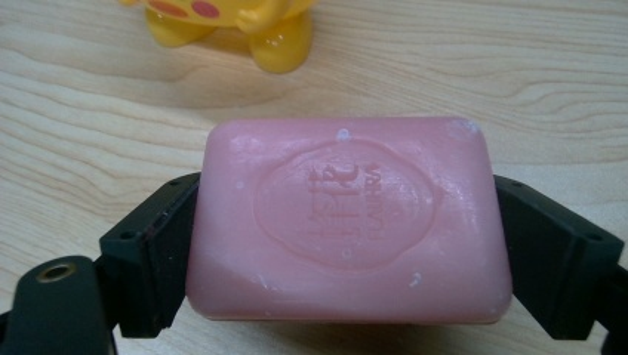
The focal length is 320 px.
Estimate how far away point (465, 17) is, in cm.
15.6
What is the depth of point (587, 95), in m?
0.135
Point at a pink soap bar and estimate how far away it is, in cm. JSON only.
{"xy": [350, 232], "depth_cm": 7.4}
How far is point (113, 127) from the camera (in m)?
0.151
